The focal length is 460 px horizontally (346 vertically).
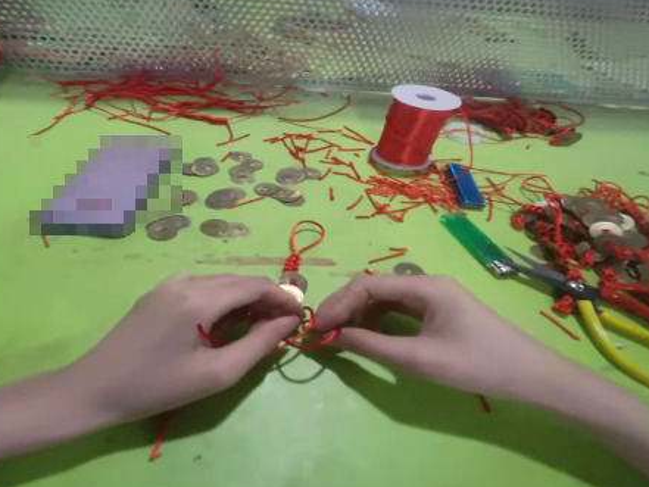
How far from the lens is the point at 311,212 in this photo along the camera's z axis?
0.414 metres

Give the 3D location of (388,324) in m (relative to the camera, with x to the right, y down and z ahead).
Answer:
(0.041, 0.069, 0.329)

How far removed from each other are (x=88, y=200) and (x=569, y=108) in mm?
675

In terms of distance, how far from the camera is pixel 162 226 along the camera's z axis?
36.9 centimetres

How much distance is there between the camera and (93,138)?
0.444m

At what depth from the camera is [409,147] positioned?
0.475 m

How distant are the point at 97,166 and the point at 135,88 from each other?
0.671 ft

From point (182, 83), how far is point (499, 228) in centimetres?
44.6

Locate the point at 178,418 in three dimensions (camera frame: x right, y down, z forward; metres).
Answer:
(-0.078, 0.121, 0.264)

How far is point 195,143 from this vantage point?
0.469m

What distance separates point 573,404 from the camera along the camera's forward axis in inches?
9.60

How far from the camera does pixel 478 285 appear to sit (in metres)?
0.377

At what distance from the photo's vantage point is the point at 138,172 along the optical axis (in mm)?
408

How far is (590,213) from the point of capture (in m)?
0.420

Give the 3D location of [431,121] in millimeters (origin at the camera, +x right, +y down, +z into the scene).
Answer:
(105, -159, 444)

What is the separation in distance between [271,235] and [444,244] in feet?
0.478
